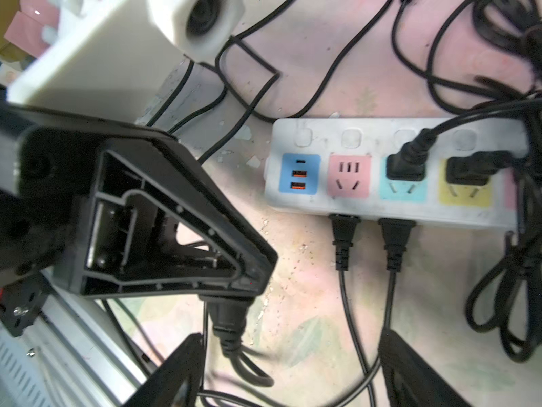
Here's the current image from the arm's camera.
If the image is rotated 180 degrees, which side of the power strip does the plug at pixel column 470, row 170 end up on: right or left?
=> Left.
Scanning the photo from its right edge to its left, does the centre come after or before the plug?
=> After.
